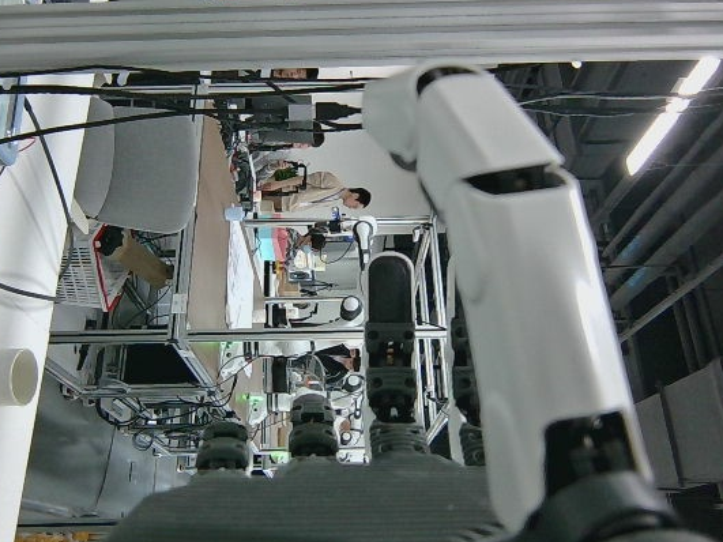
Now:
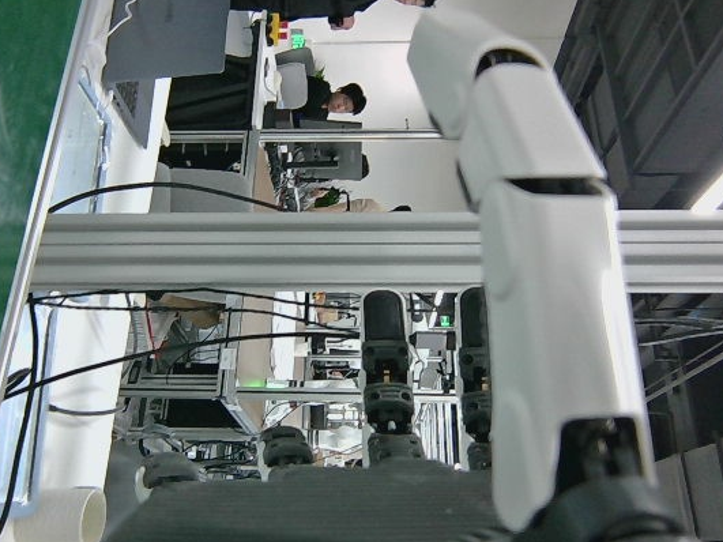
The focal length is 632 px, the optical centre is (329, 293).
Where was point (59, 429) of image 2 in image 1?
out of view
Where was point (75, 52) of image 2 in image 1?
out of view
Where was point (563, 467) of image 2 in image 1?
on the gripper
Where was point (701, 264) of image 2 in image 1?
[532, 33]
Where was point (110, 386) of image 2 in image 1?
[48, 282]
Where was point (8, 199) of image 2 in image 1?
out of view
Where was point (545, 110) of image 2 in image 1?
moved
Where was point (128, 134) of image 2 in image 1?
hidden
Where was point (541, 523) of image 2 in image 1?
on the gripper
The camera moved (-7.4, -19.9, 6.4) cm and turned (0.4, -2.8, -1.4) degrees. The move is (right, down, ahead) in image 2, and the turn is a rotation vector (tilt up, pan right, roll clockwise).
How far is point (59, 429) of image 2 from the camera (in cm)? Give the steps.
Same point in image 1: out of view, so can't triangulate
Depth: about 97.5 cm
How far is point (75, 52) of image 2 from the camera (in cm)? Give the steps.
Same point in image 1: out of view, so can't triangulate
Depth: about 42.1 cm
